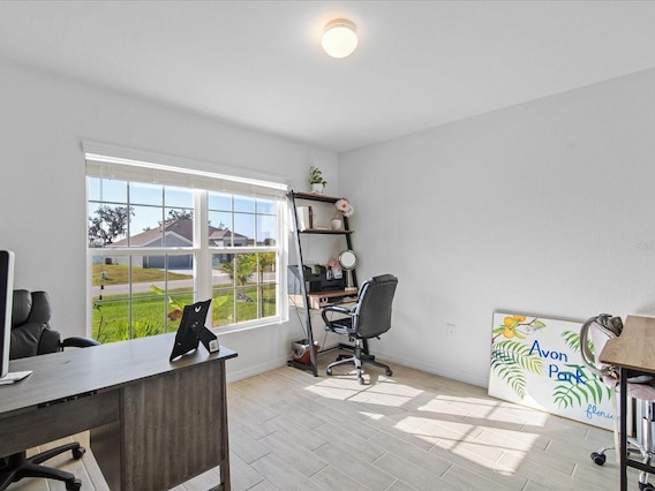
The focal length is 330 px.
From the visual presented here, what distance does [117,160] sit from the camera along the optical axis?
257 cm

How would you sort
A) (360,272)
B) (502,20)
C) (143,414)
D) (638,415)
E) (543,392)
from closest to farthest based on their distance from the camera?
(143,414) < (502,20) < (638,415) < (543,392) < (360,272)

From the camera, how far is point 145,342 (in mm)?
1834

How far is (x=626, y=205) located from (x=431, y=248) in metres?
1.52

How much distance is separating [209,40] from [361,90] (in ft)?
3.93

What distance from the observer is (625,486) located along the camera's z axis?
171cm

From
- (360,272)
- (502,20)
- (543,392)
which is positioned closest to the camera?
(502,20)

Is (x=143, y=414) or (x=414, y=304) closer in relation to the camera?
(x=143, y=414)

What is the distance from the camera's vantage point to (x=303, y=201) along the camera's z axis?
4042mm

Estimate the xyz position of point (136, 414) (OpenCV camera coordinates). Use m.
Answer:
(-0.82, 0.72, 1.40)

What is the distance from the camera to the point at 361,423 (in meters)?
2.51

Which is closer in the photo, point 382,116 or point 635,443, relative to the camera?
point 635,443

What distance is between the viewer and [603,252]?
103 inches

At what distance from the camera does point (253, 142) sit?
11.3ft

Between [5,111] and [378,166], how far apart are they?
3.30 m

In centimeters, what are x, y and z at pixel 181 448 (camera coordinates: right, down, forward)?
(-69, 96, 154)

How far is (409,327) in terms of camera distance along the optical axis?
12.2ft

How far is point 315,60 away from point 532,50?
1374 mm

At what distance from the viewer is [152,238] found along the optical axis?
2.86 metres

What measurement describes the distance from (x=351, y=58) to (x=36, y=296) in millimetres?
2528

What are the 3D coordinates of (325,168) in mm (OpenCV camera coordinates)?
(-30, -977, 4256)

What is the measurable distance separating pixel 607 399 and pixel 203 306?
9.61 feet
